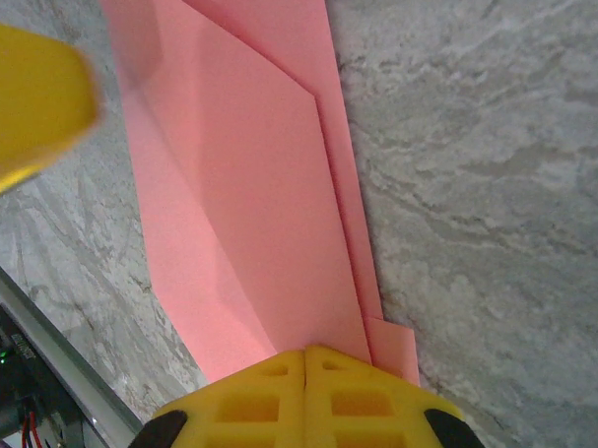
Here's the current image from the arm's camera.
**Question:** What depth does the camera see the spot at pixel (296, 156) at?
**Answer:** 8.5 centimetres

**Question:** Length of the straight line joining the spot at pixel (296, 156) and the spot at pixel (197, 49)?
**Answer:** 4.2 centimetres

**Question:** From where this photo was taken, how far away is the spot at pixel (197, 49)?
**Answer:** 9.9 centimetres

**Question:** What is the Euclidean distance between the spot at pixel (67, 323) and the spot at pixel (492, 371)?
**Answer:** 23.8 centimetres

